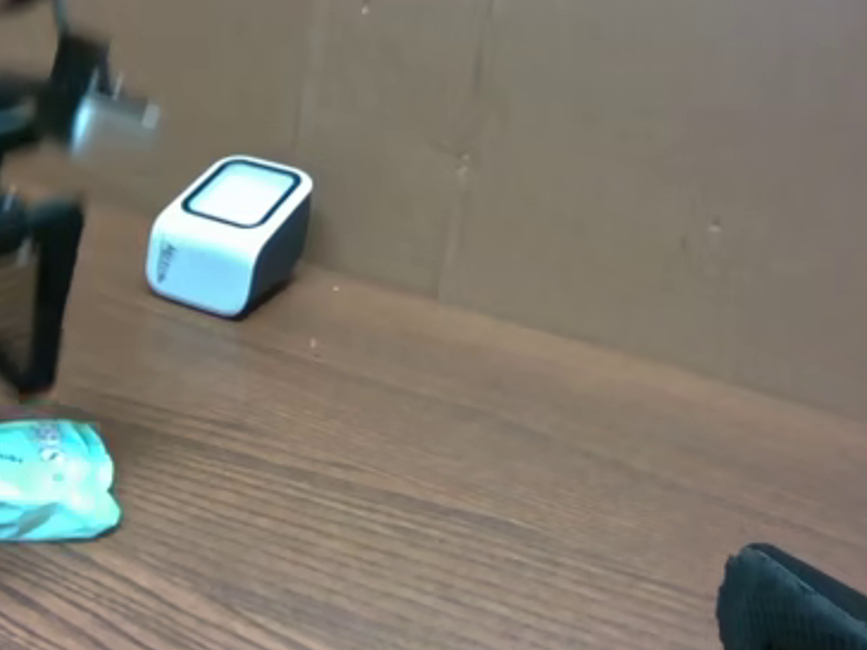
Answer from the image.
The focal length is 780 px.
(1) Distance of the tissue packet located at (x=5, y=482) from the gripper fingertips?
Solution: I estimate 29.9 cm.
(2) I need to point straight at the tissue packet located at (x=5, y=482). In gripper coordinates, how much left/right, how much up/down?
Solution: The gripper should go 15.8 cm left and 14.7 cm down.
